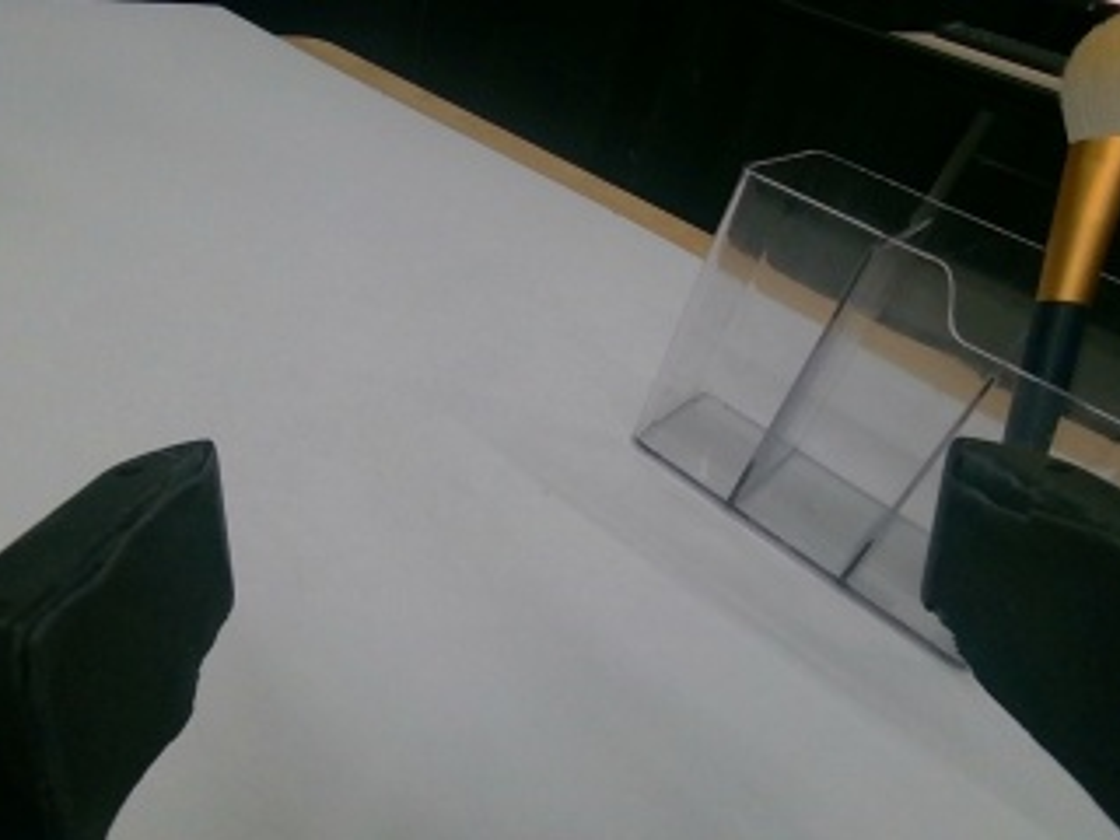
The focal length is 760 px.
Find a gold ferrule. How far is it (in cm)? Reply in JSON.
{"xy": [1104, 159], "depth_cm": 20.5}
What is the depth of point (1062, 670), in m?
0.072
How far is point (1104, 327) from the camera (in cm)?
21.5
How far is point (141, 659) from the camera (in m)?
0.070
